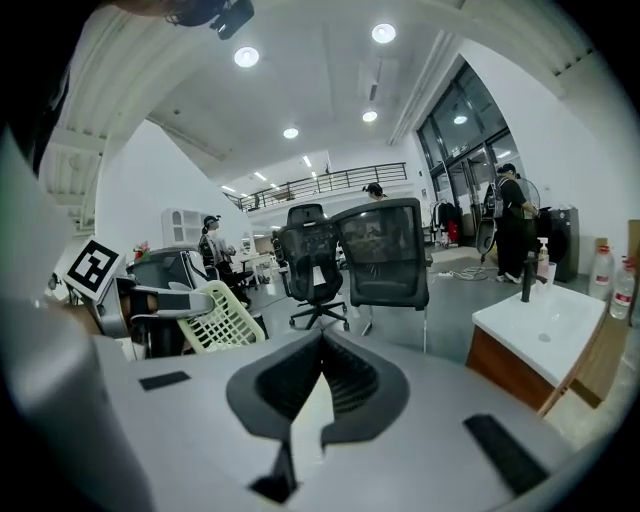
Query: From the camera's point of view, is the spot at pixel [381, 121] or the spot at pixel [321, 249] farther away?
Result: The spot at pixel [381, 121].
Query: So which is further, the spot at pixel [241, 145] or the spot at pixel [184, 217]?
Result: The spot at pixel [241, 145].
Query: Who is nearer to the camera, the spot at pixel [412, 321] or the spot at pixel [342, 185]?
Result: The spot at pixel [412, 321].
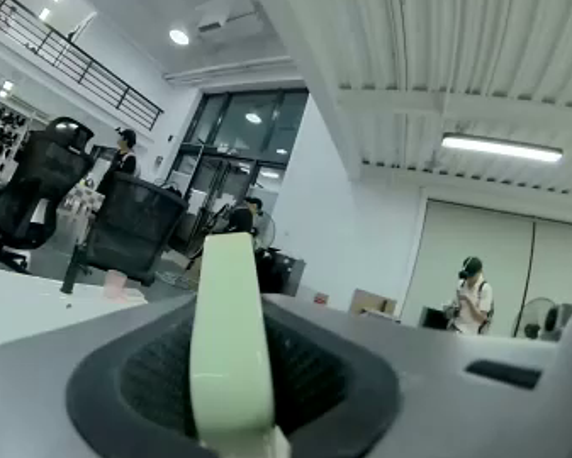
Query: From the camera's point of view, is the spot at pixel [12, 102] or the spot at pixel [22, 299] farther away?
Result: The spot at pixel [12, 102].
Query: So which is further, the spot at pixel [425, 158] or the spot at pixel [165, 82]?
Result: The spot at pixel [165, 82].
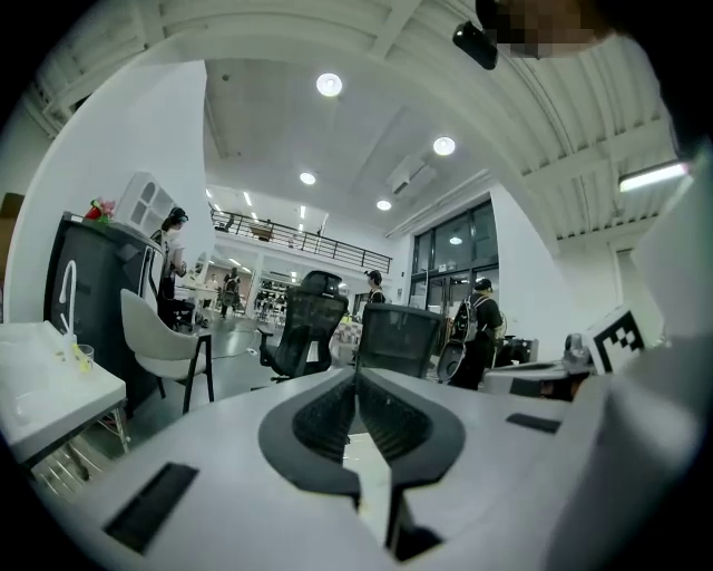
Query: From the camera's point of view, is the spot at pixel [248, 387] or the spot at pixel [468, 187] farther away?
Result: The spot at pixel [468, 187].
